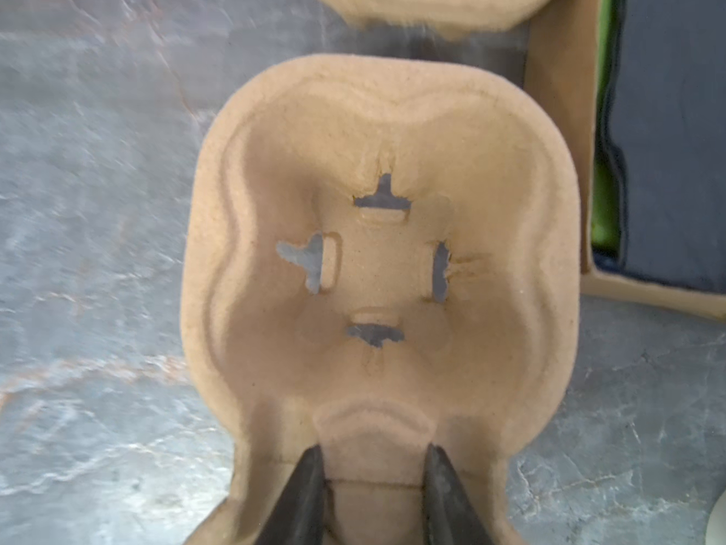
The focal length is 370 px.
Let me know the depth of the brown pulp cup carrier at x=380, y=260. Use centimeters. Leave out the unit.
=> 14.1
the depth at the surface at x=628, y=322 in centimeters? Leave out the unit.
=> 16.2
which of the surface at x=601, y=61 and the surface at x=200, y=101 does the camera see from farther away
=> surface at x=200, y=101
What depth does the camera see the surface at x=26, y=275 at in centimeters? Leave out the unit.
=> 15.9
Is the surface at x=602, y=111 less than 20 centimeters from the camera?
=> Yes.
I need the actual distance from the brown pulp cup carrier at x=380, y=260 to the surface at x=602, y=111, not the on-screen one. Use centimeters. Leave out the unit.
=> 8.4
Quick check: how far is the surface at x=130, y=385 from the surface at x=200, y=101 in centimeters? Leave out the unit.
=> 11.8
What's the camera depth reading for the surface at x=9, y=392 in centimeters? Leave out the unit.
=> 15.8
